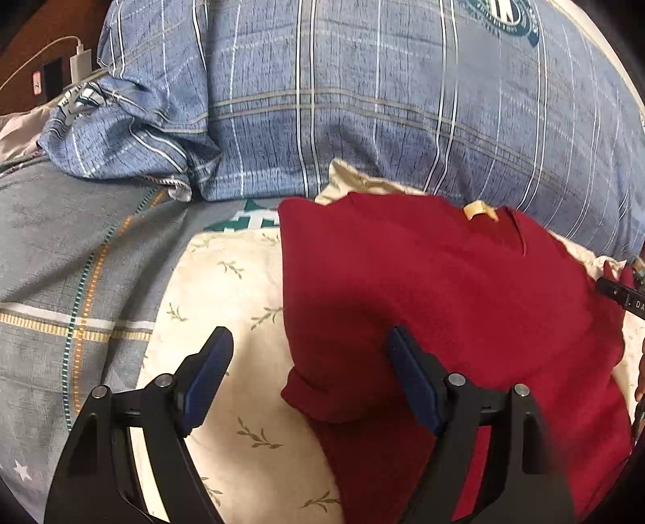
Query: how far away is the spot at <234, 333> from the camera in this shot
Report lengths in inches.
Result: 5.8
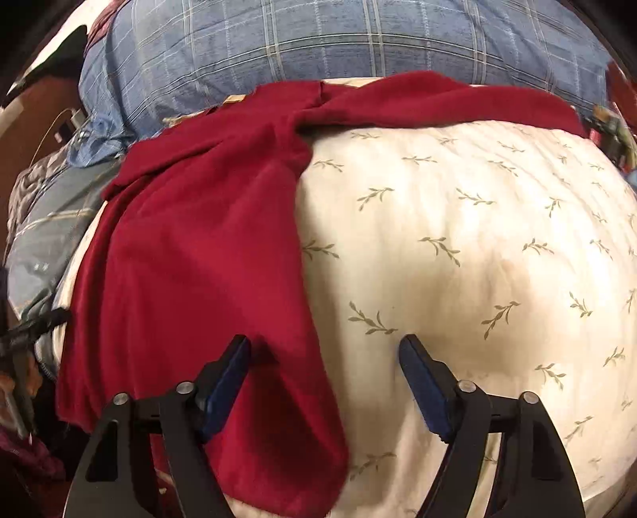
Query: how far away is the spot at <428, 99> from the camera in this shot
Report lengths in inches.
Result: 7.4
